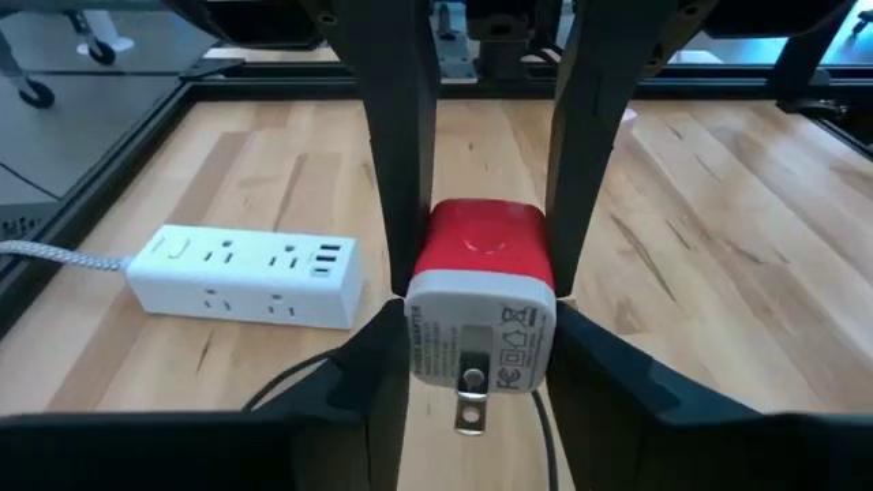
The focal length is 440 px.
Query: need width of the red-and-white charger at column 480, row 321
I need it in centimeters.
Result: 3.1 cm.
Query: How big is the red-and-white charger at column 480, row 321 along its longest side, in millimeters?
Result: 55 mm.
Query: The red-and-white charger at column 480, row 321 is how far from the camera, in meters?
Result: 0.093 m.
